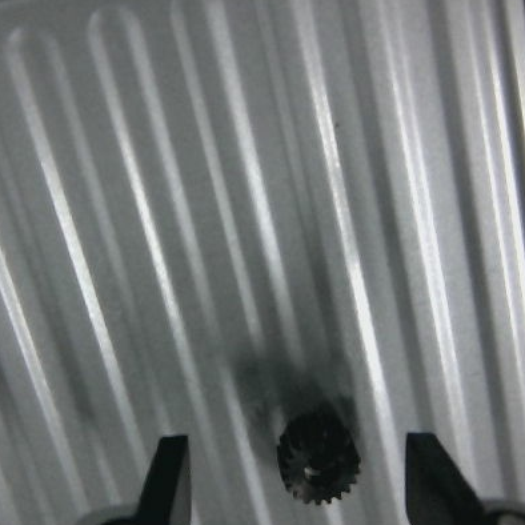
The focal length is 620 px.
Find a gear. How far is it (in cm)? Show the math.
Pixel: (317, 453)
Edge pixels: (279, 472), (353, 444)
Span in the image = sqrt((353 - 279)^2 + (472 - 444)^2) = 79 px
True span ≈ 2.1 cm
Depth = focal length * true span / span in the image = 620 * 2.1 / 79 = 16.5 cm
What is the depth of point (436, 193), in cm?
15.9
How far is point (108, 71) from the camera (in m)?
0.151
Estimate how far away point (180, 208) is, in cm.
15.9
